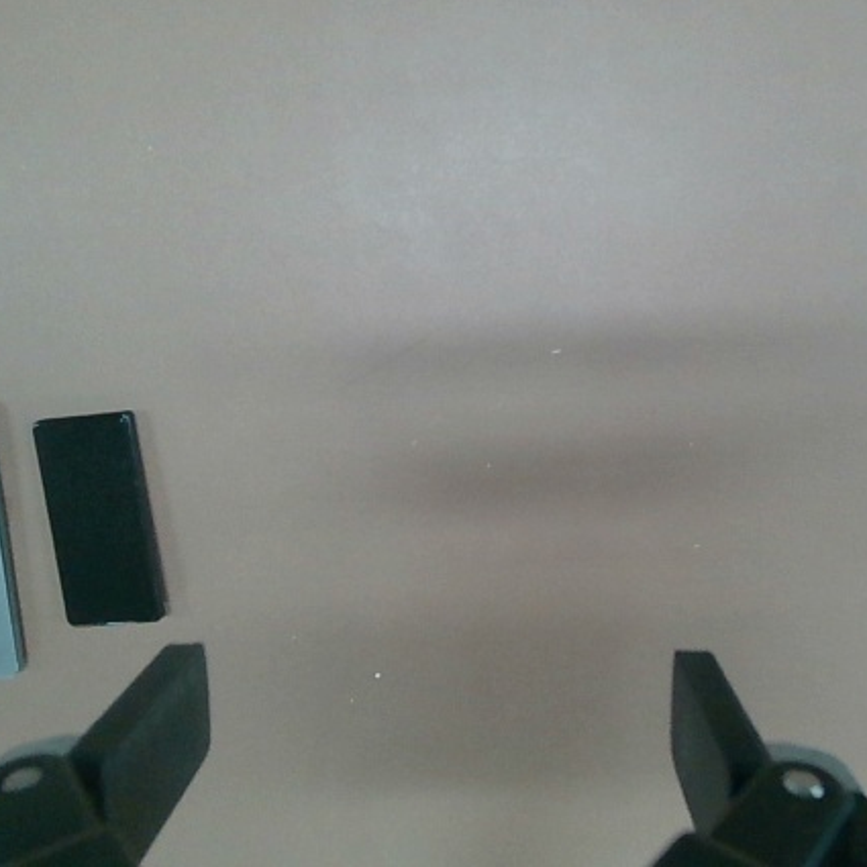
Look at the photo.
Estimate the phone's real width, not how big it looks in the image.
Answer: around 7.8 cm
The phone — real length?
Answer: around 15.5 cm
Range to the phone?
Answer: around 57.1 cm
